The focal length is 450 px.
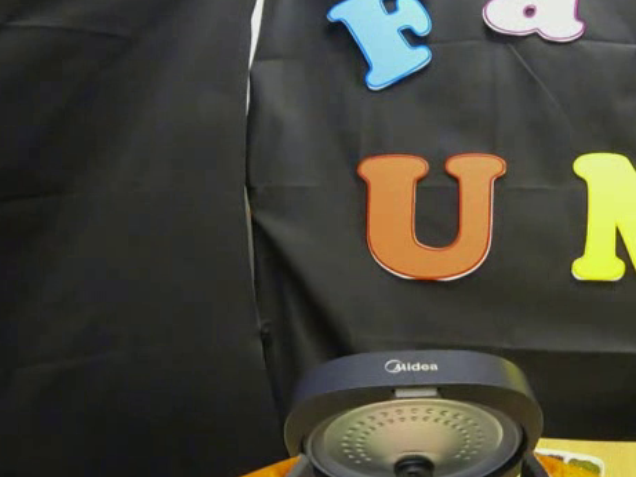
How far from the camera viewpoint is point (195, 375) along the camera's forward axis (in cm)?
91.0

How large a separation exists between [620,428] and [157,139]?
1.170 meters

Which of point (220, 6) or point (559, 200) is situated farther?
point (220, 6)

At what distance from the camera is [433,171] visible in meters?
0.893

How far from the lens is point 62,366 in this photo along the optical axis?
0.686m

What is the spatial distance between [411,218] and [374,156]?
0.180 m

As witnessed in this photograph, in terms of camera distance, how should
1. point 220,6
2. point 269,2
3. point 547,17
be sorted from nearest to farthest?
1. point 547,17
2. point 220,6
3. point 269,2

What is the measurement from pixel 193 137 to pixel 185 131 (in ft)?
0.087

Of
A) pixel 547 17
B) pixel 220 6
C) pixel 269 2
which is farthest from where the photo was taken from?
pixel 269 2

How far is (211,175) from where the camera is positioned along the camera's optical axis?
96.4 centimetres

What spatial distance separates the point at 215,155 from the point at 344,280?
43.3cm

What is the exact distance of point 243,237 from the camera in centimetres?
103.6

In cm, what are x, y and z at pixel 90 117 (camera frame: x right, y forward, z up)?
(-44.3, 72.5, 25.7)

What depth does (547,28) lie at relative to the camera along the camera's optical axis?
0.746 metres

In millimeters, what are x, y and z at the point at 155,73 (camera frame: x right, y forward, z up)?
(-361, 824, 386)

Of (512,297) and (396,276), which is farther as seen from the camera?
(396,276)

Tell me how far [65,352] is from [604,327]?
1.033 metres

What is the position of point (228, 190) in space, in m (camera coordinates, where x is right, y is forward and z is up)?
(-0.211, 1.003, 0.124)

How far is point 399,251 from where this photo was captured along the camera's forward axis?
3.041ft

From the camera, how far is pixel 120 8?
0.714 metres

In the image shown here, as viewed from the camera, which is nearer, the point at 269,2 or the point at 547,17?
the point at 547,17

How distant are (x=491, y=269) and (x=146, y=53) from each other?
88.3cm

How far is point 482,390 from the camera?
10.84 inches
